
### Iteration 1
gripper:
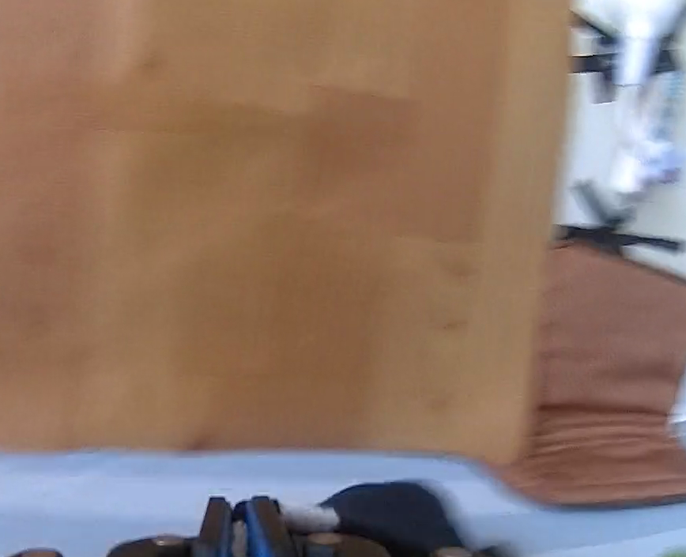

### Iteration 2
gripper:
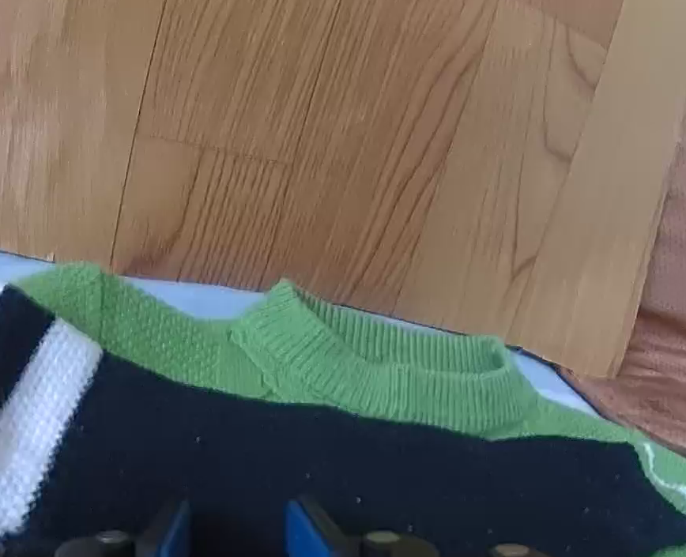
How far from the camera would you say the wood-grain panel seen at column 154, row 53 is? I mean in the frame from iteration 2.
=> 29.0 cm
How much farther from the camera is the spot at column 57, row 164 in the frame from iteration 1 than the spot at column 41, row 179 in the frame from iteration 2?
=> 13.2 cm
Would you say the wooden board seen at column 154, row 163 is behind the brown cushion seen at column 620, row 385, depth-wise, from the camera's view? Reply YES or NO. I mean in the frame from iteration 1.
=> NO
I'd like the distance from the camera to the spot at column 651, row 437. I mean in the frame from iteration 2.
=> 34.7 cm
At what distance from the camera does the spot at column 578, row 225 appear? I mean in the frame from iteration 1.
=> 60.9 cm
